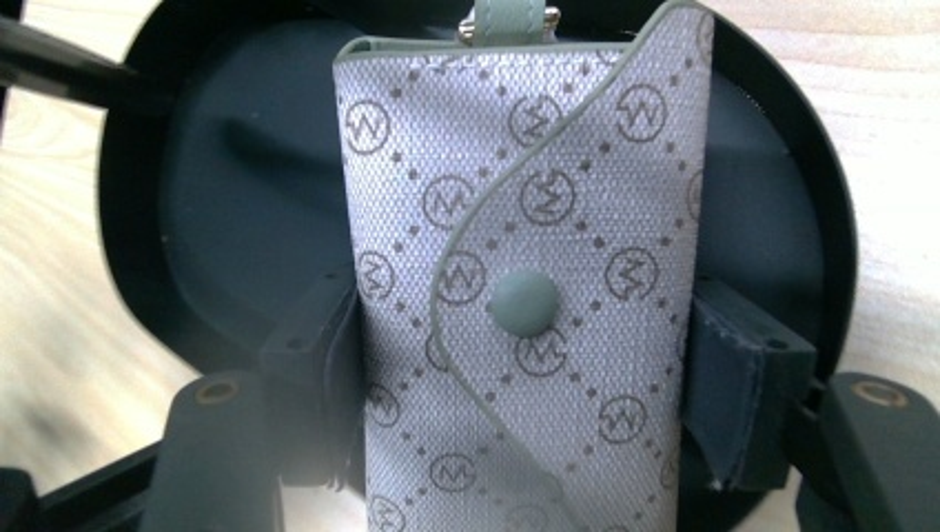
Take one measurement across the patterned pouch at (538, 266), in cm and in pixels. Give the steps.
True size: about 5.4 cm
Opposite edges: (358, 266), (692, 266)
Apparent size = 692 - 358 = 334 px
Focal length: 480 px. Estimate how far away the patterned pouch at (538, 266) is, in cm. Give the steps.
Depth = focal length * true size / apparent size = 480 * 5.4 / 334 = 7.8 cm
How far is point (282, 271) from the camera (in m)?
0.202
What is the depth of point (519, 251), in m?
0.074
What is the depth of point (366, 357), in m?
0.085
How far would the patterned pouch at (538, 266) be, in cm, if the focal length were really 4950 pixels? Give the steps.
Depth = focal length * true size / apparent size = 4950 * 5.4 / 334 = 80.0 cm
